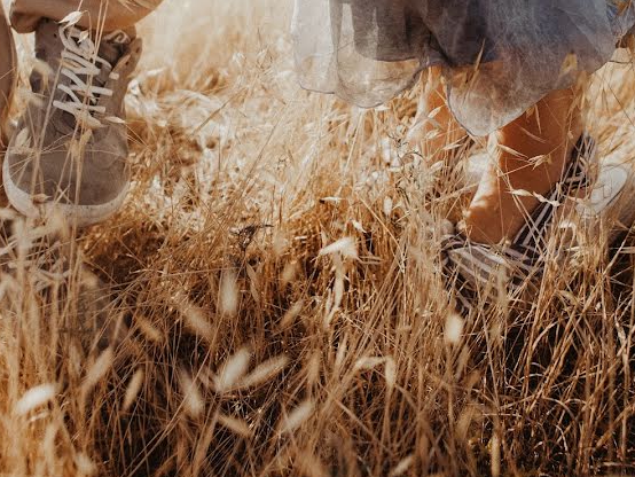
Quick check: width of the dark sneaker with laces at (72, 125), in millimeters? around 99 millimeters
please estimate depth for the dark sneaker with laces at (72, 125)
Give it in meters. around 0.789 meters
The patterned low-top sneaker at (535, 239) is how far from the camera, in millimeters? around 714 millimeters
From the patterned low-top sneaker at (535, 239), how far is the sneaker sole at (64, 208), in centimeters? around 41.1 centimeters
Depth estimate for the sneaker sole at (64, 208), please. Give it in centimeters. around 71.5 centimeters
